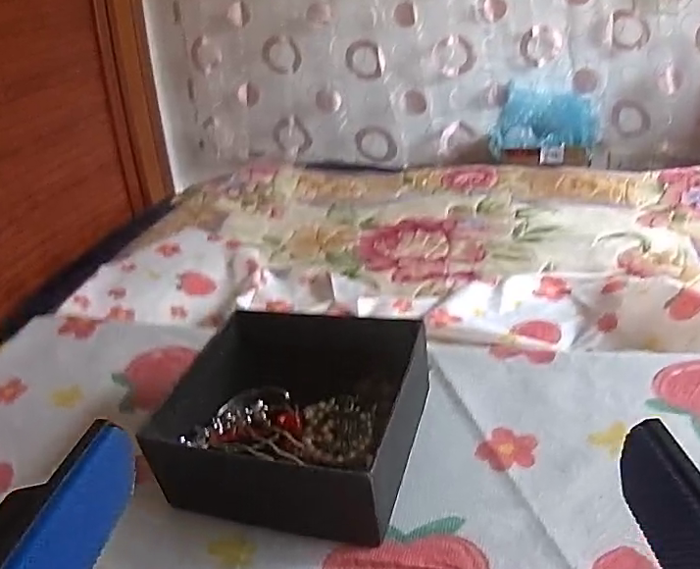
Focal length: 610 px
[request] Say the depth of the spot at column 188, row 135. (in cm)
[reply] 241.1 centimeters, roughly.
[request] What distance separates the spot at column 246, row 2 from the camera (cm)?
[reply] Close to 208.6 centimeters.
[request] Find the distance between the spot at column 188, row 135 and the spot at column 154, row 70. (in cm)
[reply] approx 31.9 centimeters
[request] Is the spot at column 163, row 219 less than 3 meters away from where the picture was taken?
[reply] yes
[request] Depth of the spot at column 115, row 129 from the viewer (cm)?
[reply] I'd estimate 136.7 centimeters.
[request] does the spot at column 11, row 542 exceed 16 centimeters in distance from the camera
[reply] no
